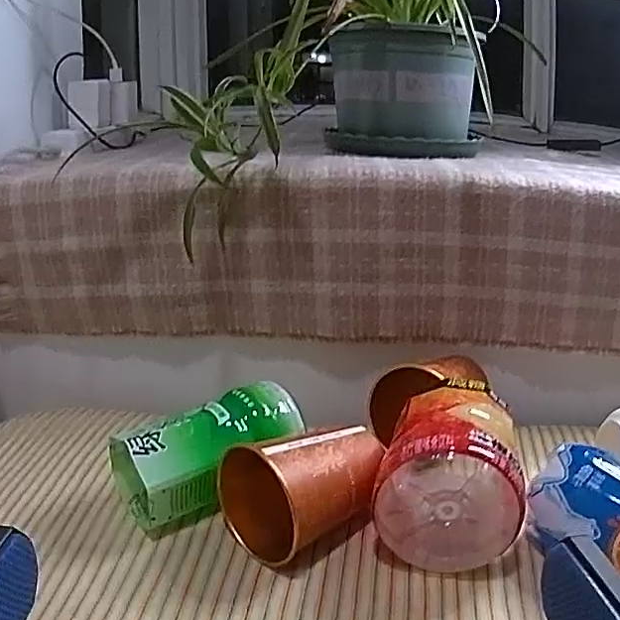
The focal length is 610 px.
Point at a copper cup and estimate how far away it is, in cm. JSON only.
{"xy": [316, 472], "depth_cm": 32.9}
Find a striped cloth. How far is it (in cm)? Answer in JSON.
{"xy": [537, 248], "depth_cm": 42.3}
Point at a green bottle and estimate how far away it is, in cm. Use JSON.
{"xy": [162, 463], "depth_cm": 34.4}
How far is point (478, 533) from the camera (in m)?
0.307
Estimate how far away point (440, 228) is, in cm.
42.9
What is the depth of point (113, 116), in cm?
62.7
